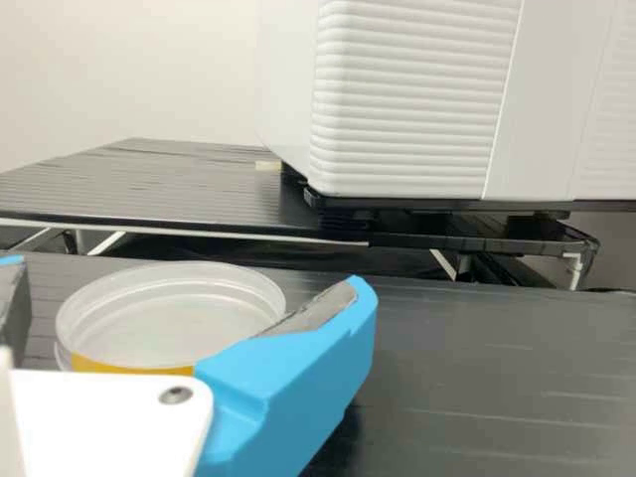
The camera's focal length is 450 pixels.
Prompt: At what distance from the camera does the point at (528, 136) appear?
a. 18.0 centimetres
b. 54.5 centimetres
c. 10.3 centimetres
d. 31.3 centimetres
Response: d

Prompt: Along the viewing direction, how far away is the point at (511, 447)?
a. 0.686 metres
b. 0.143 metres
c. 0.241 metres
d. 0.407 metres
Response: b

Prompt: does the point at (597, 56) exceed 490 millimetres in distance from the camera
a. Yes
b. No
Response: b

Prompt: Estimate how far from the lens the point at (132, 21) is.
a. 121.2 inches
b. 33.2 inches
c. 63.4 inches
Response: b

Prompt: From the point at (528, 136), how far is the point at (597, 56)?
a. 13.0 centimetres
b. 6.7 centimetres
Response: b

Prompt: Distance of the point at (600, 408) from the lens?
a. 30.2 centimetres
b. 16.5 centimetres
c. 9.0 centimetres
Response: b

